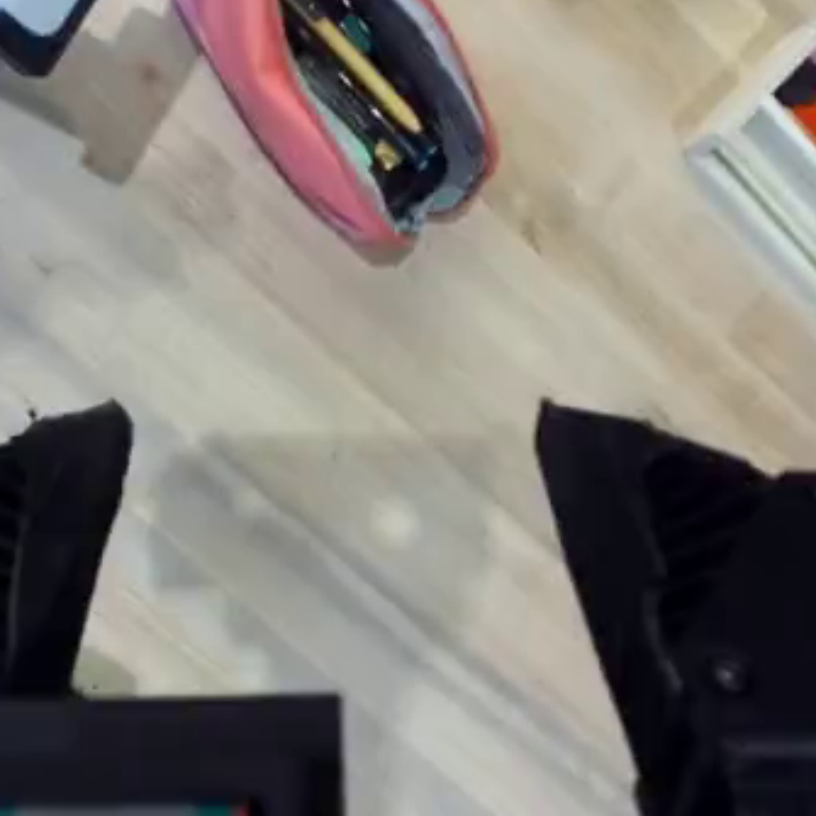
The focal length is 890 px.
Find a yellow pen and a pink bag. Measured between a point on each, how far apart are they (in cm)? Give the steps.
Yellow pen: at (313, 20), depth ≈ 50.4 cm
Pink bag: at (417, 40), depth ≈ 46.8 cm
Difference in the image plane ≈ 6.1 cm
Depth difference = 50.4 - 46.8 = 3.6 cm
Straight-line distance = √(difference in the image plane² + depth difference²) = √(6.1² + 3.6²) = 7.1 cm
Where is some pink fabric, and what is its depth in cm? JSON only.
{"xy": [313, 166], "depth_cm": 49.8}
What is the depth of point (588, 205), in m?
0.568
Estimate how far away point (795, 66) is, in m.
0.540
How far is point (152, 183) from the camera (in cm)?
52.5
